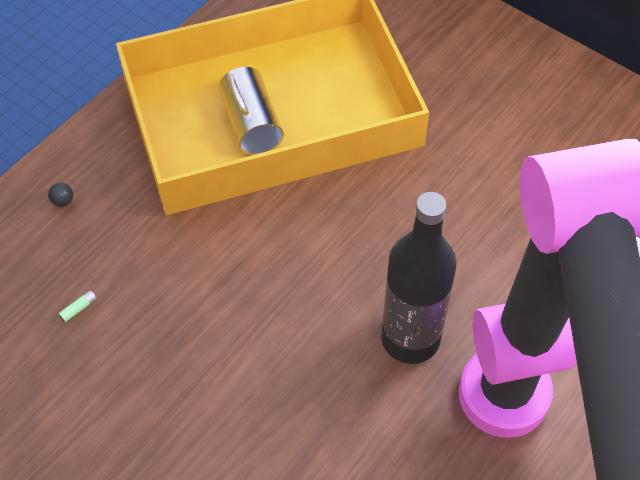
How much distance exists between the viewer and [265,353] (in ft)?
4.32

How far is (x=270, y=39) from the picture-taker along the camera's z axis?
1583 millimetres

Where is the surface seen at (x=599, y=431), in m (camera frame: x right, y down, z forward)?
(0.218, 0.149, 0.814)

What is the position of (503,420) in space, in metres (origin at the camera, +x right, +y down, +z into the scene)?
(0.216, 0.213, 1.229)

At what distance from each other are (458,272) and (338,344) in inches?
7.53

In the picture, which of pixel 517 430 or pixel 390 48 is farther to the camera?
pixel 390 48

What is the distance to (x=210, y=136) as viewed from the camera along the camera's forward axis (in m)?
1.50

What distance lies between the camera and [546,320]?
103.3cm

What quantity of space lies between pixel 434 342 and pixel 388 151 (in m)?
0.32

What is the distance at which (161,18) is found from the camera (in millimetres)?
2672

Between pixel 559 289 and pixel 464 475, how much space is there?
350 mm

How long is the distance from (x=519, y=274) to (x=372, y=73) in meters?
0.62

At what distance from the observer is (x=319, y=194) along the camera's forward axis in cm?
144.5

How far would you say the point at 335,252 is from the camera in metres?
1.40

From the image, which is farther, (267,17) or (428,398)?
(267,17)

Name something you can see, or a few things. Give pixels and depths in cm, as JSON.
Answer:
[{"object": "ball", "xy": [60, 194], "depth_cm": 140.9}, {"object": "battery", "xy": [77, 306], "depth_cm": 133.7}]

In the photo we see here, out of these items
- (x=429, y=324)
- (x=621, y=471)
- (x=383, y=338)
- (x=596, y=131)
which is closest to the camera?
(x=621, y=471)

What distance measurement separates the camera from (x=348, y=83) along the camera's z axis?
1.55 meters
